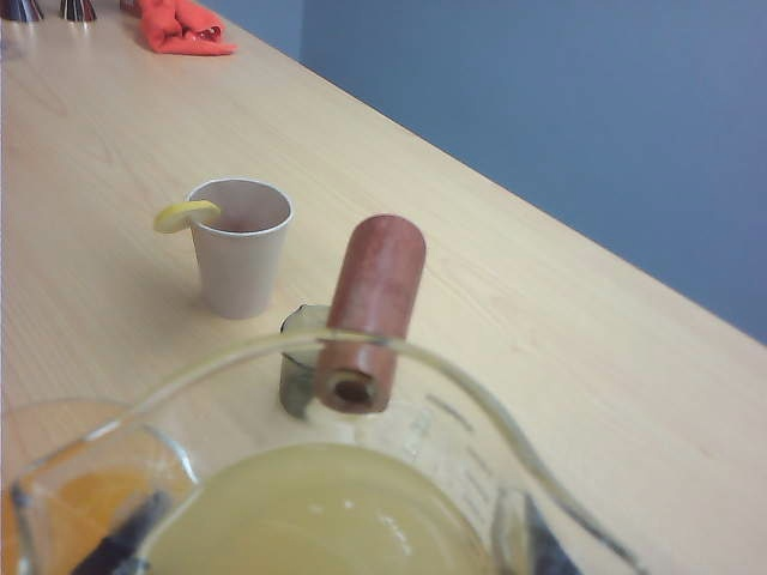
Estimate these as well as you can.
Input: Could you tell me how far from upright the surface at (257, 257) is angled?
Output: About 8°.
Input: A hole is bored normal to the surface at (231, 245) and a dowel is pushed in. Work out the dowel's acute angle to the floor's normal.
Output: About 81°.
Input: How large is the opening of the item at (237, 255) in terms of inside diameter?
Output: About 6.8 cm.
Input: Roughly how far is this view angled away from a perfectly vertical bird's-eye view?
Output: About 50°.
